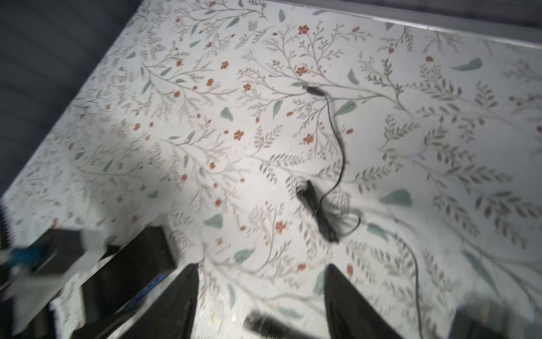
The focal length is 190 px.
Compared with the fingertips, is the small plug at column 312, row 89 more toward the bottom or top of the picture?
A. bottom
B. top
B

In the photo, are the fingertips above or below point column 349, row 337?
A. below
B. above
B

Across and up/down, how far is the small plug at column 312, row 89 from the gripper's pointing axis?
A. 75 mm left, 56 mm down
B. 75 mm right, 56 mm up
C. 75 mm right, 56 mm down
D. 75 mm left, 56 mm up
B

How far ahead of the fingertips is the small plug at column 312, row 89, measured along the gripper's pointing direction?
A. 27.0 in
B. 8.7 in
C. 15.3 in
B

